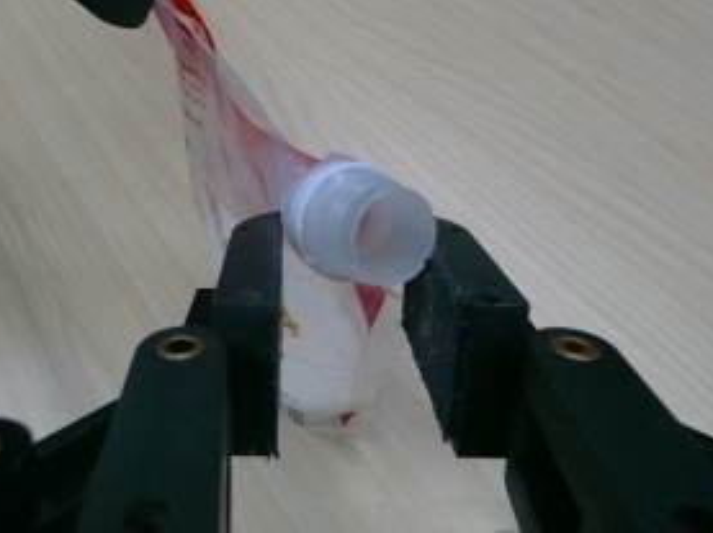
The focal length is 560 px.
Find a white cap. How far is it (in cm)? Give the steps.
Position in the image: (356, 217)
Edge pixels: (327, 274), (385, 177)
Apparent span = √((385 − 327)² + (274 − 177)²) = 113 px
Physical span ≈ 1.6 cm
Distance = focal length × physical span / apparent span = 560 × 1.6 / 113 = 7.9 cm
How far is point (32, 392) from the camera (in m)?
0.28
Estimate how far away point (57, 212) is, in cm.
33.9
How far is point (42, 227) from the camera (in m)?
0.33
